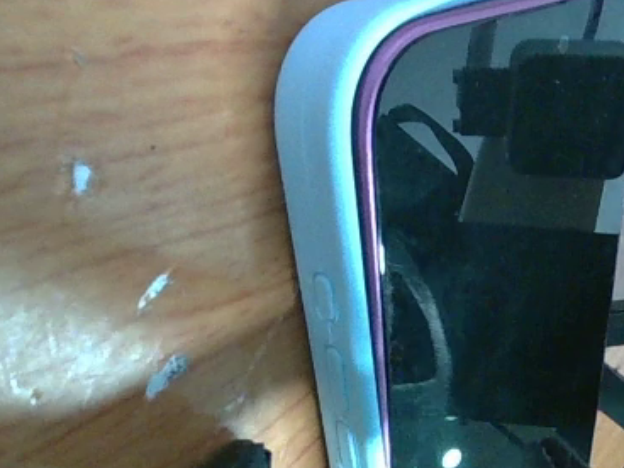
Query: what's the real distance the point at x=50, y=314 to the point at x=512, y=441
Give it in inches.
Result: 3.3 inches
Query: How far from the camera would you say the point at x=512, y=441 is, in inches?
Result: 4.6 inches
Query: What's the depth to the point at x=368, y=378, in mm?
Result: 93 millimeters
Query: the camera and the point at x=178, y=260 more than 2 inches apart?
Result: yes
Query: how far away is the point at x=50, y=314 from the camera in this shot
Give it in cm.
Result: 6.9 centimeters
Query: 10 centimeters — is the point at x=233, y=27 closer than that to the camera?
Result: yes
